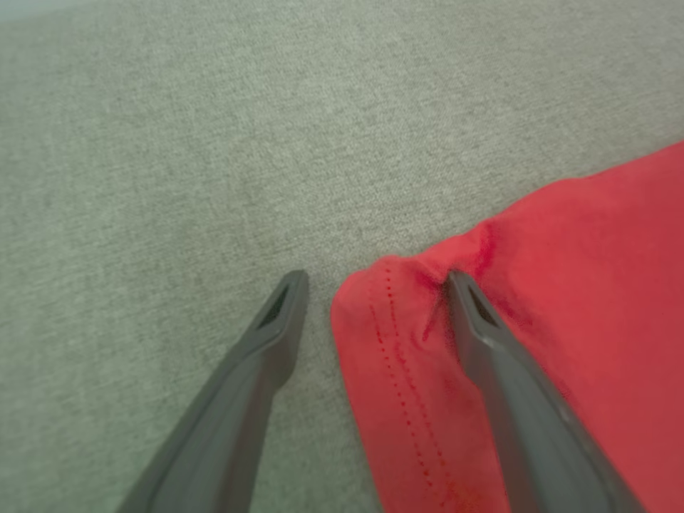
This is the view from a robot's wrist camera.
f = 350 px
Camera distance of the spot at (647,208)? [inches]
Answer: 4.3 in
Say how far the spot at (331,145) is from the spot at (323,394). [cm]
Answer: 8.1 cm
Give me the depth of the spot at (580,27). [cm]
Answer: 15.9 cm
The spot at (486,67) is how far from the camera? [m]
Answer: 0.143 m
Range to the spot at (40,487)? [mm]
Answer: 86 mm
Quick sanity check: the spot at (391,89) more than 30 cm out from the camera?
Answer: no
